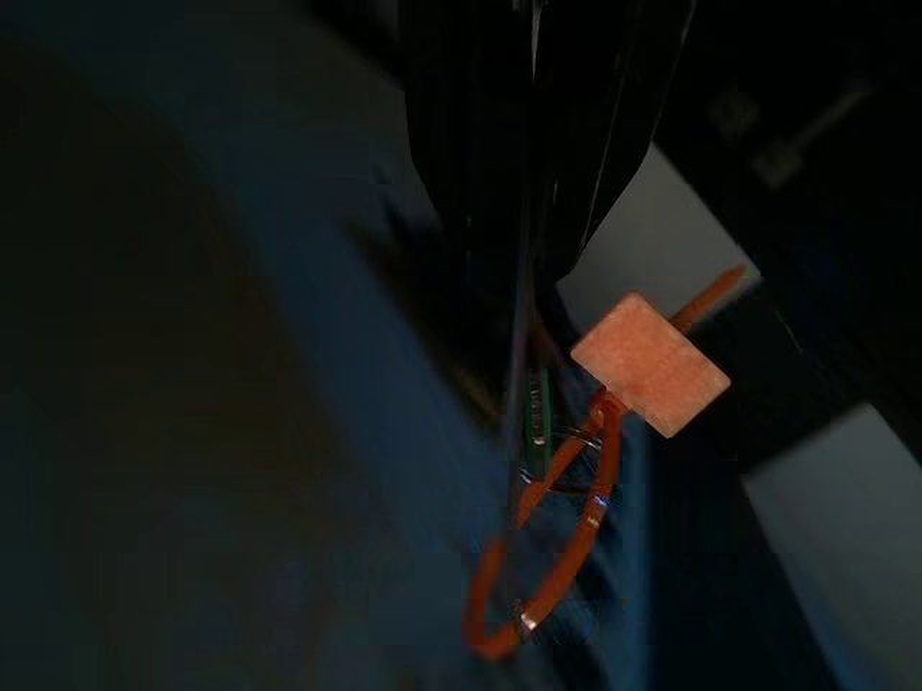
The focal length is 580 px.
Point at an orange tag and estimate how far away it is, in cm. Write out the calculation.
Pixel: (647, 362)
Opposite edges: (599, 319), (699, 413)
Size in pixels = sqrt((699 - 599)^2 + (413 - 319)^2) = 137 px
True size: about 4.5 cm
Distance from the camera = focal length * true size / size in pixels = 580 * 4.5 / 137 = 19.1 cm
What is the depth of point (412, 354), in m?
0.20
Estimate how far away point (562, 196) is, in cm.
7.7
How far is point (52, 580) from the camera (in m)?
0.08
